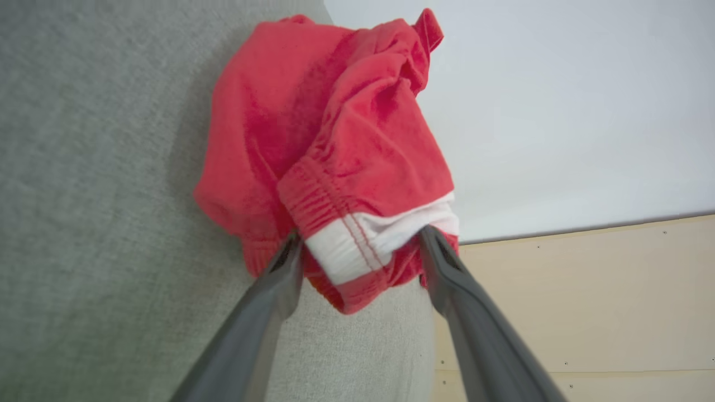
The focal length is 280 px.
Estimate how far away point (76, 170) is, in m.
0.07
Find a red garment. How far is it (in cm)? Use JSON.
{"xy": [326, 166], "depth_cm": 9.4}
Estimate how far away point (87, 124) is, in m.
0.07
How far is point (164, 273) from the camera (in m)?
0.09
